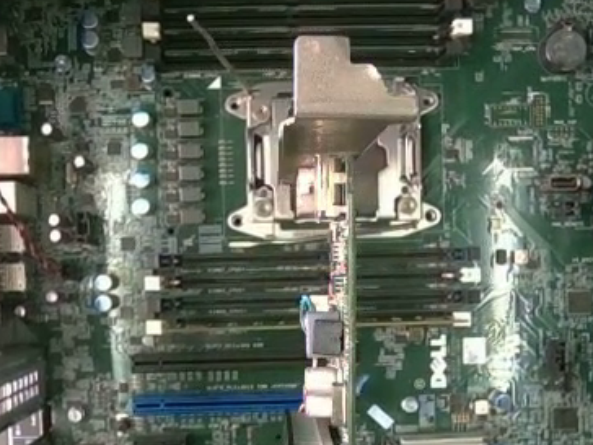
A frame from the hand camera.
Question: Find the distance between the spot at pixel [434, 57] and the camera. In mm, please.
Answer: 319 mm

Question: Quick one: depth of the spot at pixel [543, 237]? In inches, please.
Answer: 13 in

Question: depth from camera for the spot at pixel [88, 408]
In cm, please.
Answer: 30 cm

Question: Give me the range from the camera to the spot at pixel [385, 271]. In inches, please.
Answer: 12 in

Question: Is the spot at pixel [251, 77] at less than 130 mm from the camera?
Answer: Nope

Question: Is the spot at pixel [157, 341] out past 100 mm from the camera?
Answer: Yep

